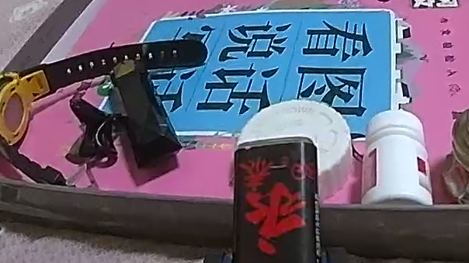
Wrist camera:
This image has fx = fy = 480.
Would you be wrong to say the small white bottle at column 392, row 168 is in neither the centre nor the left of the picture?
No.
Rotate the picture 90 degrees anticlockwise: which edge, bottom or top, is the small white bottle at column 392, row 168 now closer to?
Top.
